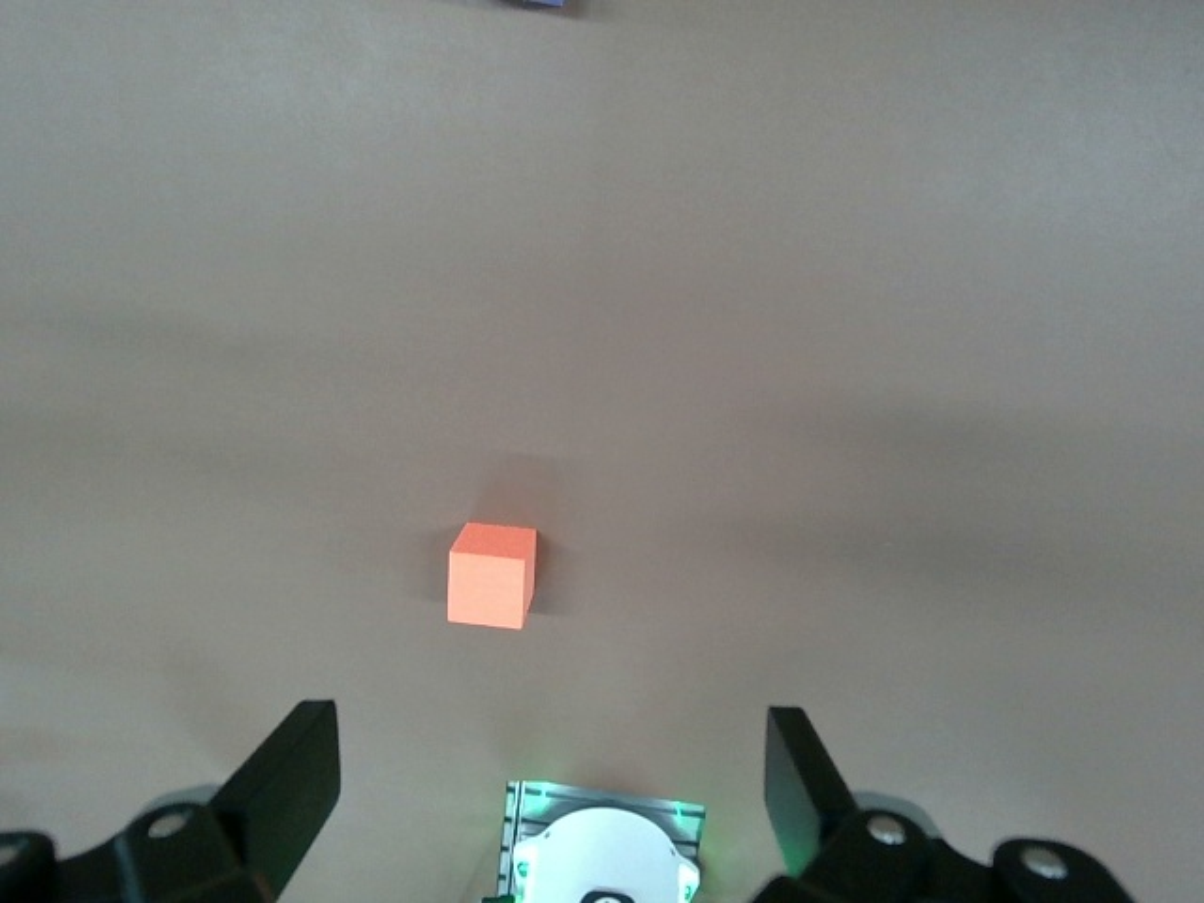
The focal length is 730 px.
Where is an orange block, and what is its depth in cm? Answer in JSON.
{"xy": [491, 574], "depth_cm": 56.7}
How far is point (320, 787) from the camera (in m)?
0.14
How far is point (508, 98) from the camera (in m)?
0.51
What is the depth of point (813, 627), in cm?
63.1
